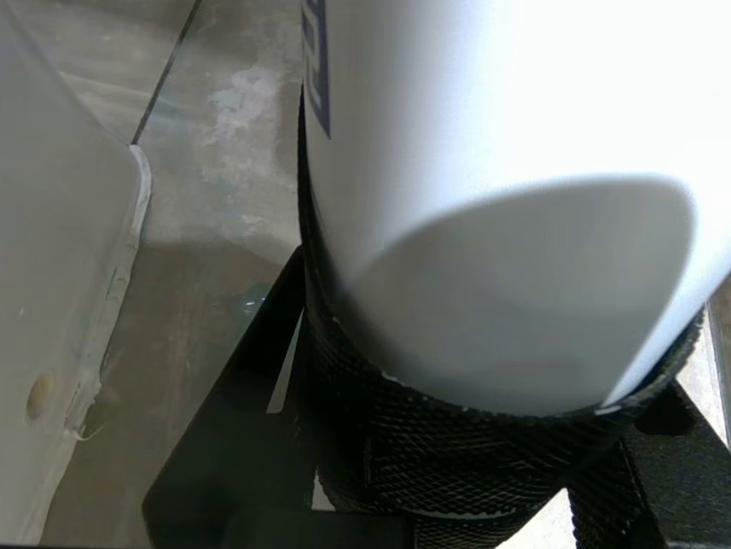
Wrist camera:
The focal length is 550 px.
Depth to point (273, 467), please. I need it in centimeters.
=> 7.4 cm
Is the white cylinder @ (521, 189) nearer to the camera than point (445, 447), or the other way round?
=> The white cylinder @ (521, 189)
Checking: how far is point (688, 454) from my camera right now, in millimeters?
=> 77 mm
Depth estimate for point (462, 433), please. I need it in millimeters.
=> 70 mm
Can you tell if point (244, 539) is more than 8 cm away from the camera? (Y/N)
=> N
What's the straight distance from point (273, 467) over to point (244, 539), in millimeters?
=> 12 mm
